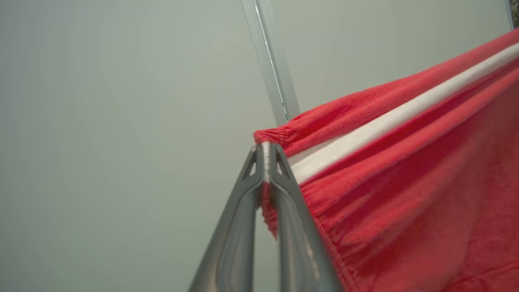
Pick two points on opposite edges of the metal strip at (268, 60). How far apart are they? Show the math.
Real size ≈ 6.8 cm
Edges: (259, 63), (284, 56)
Apparent size = √((284 − 259)² + (63 − 56)²) = 26 px
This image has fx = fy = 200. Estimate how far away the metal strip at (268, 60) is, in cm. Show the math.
Depth = focal length × real size ÷ apparent size = 200 × 6.8 ÷ 26 = 52.3 cm
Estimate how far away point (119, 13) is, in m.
0.416
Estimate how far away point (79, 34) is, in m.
0.406
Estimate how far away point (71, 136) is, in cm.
42.4
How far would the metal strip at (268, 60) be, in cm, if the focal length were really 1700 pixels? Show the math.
Depth = focal length × real size ÷ apparent size = 1700 × 6.8 ÷ 26 = 444.6 cm
